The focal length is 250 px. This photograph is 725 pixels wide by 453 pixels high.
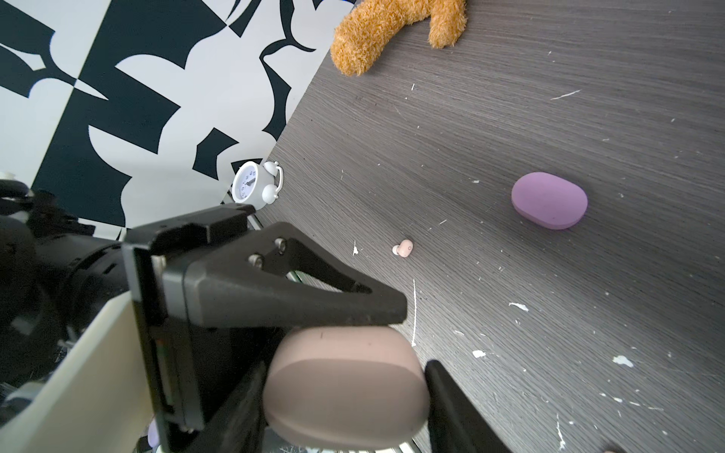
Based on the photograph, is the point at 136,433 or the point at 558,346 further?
the point at 558,346

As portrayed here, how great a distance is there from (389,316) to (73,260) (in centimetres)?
15.4

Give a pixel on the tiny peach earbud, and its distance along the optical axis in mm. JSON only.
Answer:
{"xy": [403, 247], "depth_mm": 321}

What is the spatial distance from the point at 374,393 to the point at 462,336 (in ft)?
0.751

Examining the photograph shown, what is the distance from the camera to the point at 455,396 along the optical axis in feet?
0.239

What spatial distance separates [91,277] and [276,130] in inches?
22.35

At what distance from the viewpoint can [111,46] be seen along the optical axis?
39.4 centimetres

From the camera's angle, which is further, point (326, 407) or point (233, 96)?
point (233, 96)

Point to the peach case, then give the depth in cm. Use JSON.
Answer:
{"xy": [344, 353], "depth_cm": 8.4}

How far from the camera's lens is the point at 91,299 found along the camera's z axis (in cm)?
11.4

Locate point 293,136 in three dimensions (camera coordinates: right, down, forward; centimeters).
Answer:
(-11.3, -18.1, 53.1)

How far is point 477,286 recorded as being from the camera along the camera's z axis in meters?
0.275

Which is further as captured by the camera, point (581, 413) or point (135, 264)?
point (581, 413)

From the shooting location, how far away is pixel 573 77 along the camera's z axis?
0.880 ft

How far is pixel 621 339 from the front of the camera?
0.208 meters

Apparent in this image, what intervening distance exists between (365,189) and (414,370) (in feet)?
1.064

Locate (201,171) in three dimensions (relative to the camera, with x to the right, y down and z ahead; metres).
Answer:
(-0.327, -0.120, 0.569)

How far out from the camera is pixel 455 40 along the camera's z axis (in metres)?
0.347

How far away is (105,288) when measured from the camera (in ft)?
0.373
